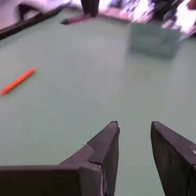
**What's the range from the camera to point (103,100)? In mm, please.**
312

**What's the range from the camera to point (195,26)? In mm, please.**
620

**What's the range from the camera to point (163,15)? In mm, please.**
571

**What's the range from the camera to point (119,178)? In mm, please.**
202

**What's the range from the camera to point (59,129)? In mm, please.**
256

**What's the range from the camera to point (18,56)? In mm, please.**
408

